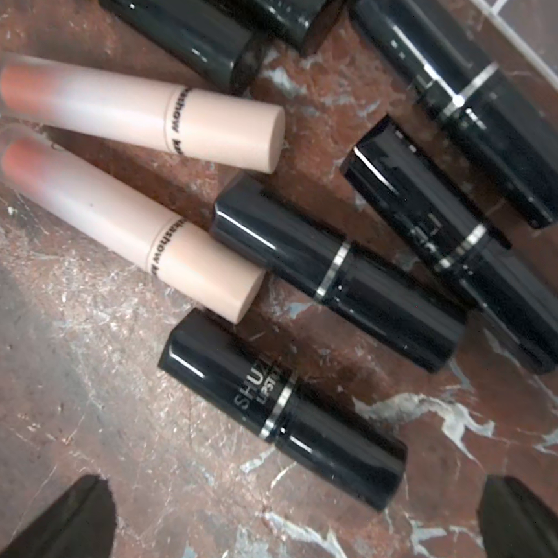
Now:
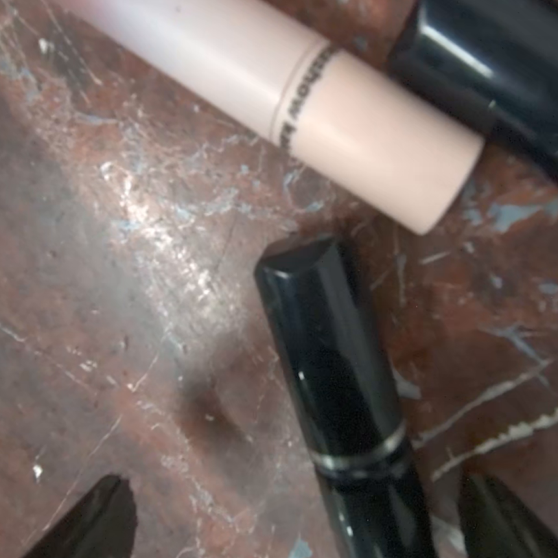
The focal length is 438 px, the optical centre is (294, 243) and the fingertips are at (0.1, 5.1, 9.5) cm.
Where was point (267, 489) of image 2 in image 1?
[163, 509]
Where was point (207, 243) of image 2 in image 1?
[117, 334]
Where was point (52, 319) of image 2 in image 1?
[8, 394]
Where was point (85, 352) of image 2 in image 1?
[32, 417]
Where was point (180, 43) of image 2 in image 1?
[93, 220]
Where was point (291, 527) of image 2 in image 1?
[181, 537]
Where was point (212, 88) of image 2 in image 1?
[112, 244]
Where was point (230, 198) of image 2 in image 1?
[132, 304]
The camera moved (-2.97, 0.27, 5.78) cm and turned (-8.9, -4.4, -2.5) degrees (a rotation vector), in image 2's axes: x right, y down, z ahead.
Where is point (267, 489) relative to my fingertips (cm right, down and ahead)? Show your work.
Match in image 1: (163, 509)
Lens distortion: small, but non-square pixels can throw off triangulation
Depth ≈ 10.9 cm
Right of the camera ≈ -0.7 cm
Down from the camera ≈ 5.7 cm
From the fingertips = (right, down, depth) − fingertips = (-0.7, 5.7, 10.9) − (0.1, 5.1, 9.5) = (-0.8, 0.6, 1.4) cm
If I closed now, would that point be between the fingertips? maybe
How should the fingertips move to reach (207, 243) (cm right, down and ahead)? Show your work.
Match in image 1: (117, 334)
Lens distortion: small
Corrected for the turn = (117, 334) rotated by (8.9, 4.4, 2.5) degrees = (156, 257)
Parallax in x = 156 − 207 = -51 px
Pixels from centre = 156 − 294 = -138 px
Depth = (focal length × move right − pixels from centre × move ahead) / parallax = (438 × (-2.97) − (-138) × 5.78) / (-51) = (-1300.86 − (-797.64)) / (-51) = -503.22 / (-51) = 9.9 cm
Right of the camera = (x − centre x) × depth / focal length = (207 − 294) × 9.9 / 438 = -2.0 cm
Down from the camera = (y − centre y) × depth / focal length = (243 − 243) × 9.9 / 438 = 0.0 cm
From the fingertips = (right, down, depth) − fingertips = (-2.0, 0.0, 9.9) − (0.1, 5.1, 9.5) = (-2.1, -5.1, 0.4) cm
If I closed now, would that point be between the fingertips? no
